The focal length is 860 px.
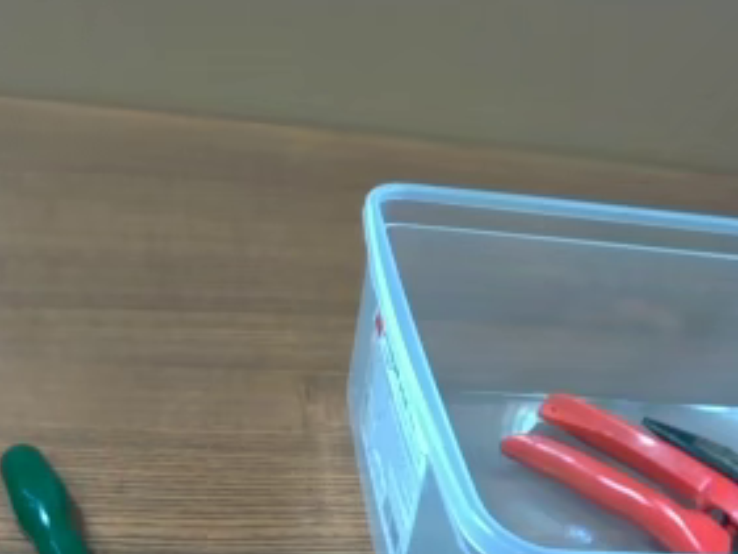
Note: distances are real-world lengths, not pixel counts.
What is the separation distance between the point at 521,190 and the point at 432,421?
39.6 cm

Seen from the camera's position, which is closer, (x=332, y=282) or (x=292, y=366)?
(x=292, y=366)

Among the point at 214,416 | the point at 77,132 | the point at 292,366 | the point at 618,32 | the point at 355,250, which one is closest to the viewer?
the point at 214,416

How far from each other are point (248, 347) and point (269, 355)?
0.011 metres

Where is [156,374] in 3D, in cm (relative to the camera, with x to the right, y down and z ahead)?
(-9.3, 4.2, 36.2)

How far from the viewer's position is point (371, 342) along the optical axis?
30.3cm

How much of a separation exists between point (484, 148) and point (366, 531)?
389mm

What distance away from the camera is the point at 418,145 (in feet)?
2.050

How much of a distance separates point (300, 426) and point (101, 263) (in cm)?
14.3

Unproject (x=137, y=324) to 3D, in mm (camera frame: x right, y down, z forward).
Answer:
(-108, 22, 389)

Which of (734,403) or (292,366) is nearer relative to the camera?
(292,366)

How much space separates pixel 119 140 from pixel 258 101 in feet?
0.365

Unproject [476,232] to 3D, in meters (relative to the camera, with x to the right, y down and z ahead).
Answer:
(0.042, -0.017, 0.347)

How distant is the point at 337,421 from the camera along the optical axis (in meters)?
0.362

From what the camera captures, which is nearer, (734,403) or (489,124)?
(734,403)

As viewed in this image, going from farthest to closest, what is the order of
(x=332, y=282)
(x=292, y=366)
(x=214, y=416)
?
1. (x=332, y=282)
2. (x=292, y=366)
3. (x=214, y=416)

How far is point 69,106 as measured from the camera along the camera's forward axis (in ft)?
1.854

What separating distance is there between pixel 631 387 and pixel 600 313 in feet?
0.162

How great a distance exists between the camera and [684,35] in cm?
63.8

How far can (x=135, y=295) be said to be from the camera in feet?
1.331

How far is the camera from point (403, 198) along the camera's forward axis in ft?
1.086

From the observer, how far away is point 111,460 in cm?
31.6

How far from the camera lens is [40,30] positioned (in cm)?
54.9
